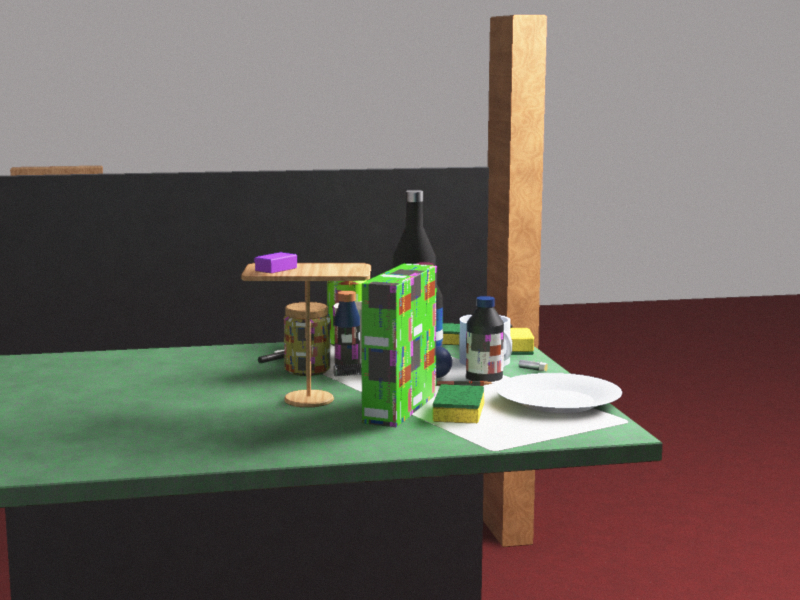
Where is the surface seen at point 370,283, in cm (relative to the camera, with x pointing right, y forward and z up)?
(-4.3, 180.2, 2.4)

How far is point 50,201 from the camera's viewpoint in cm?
244.5

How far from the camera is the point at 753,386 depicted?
17.505 feet

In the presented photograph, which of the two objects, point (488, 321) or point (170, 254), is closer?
point (488, 321)

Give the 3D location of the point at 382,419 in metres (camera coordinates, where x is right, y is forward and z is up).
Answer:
(-0.026, 1.834, -0.177)

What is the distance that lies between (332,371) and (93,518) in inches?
30.25

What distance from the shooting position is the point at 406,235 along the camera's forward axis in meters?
2.176

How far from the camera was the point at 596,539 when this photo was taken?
3.685 meters

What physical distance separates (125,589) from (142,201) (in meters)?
0.831

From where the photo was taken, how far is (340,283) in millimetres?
2279

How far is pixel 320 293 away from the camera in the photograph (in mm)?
2596

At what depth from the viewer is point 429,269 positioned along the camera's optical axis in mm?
1918

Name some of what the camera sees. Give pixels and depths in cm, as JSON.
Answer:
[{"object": "sponge", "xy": [458, 404], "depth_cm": 184.5}, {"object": "box", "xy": [398, 343], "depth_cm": 181.0}]

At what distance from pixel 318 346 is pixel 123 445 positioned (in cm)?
45.1

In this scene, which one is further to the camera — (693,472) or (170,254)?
(693,472)

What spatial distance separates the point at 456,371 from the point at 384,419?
336mm

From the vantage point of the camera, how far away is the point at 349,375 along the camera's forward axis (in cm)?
208.7

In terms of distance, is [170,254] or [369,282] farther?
[170,254]
